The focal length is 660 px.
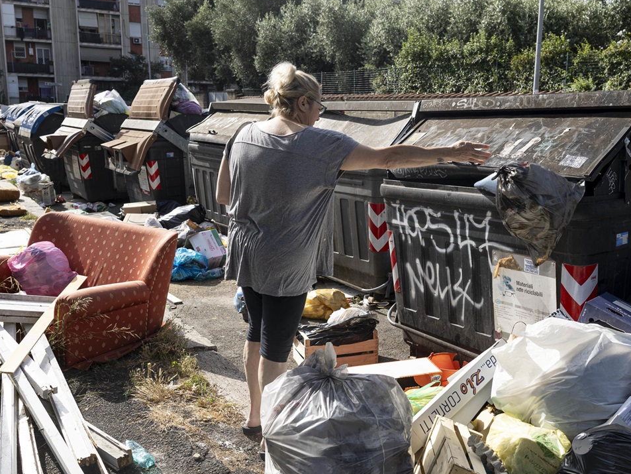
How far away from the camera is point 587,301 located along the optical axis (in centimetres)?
302

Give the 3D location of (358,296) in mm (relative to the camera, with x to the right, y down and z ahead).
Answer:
(364, 497, 5521)

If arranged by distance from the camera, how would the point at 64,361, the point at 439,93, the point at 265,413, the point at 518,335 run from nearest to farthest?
the point at 265,413
the point at 518,335
the point at 64,361
the point at 439,93

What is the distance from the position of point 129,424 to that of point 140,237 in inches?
57.8

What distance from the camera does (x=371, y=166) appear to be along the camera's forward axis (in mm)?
2709

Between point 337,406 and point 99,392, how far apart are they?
6.05ft

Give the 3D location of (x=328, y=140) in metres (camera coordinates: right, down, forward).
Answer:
(0.06, -0.39, 2.69)

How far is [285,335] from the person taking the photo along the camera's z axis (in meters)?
2.87

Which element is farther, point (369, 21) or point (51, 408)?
point (369, 21)

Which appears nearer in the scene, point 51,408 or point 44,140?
point 51,408

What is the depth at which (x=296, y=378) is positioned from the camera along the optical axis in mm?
2444

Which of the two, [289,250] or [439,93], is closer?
[289,250]

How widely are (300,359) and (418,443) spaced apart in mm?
1337

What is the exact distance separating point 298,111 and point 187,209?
17.6ft

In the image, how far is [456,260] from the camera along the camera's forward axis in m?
3.60

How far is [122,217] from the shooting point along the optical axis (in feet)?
28.2

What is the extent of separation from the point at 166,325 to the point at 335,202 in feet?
5.97

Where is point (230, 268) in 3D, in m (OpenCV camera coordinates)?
(-0.37, 0.13, 2.92)

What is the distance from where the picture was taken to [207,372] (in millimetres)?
3979

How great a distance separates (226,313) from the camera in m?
5.37

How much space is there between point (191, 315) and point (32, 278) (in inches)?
48.7

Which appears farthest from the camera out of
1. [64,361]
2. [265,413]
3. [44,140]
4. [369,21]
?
[369,21]

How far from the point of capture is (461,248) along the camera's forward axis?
11.6ft
